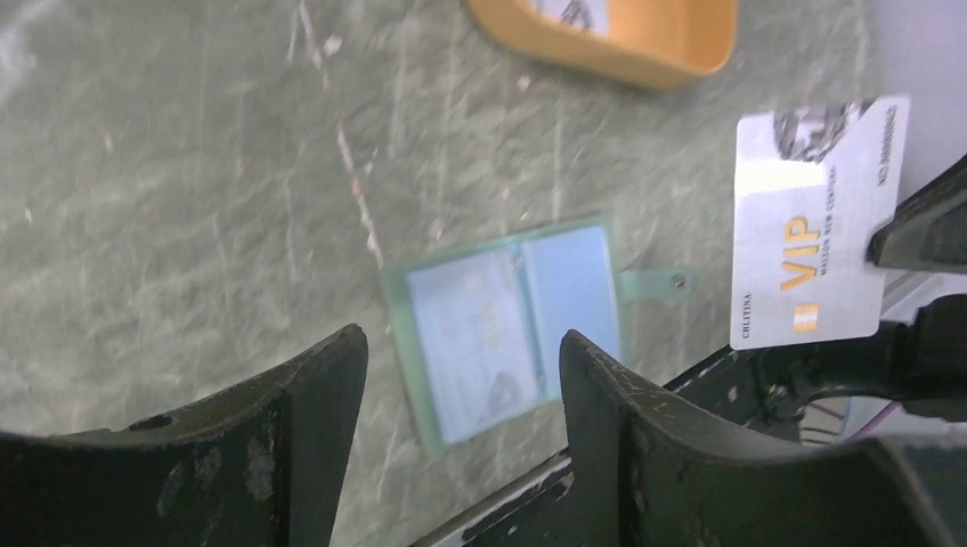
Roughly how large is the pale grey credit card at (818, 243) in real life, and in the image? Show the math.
Real span ≈ 8.4 cm
Edge pixels: (816, 341), (823, 107)
Apparent span = √((823 - 816)² + (341 - 107)²) = 234 px
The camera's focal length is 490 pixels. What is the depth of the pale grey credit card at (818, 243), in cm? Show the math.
Depth = focal length · real span / apparent span = 490 · 8.4 / 234 = 17.6 cm
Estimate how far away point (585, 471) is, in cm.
10.8
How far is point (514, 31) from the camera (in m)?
0.261
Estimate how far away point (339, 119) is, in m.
0.239
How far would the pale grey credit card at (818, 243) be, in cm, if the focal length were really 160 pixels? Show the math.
Depth = focal length · real span / apparent span = 160 · 8.4 / 234 = 5.7 cm
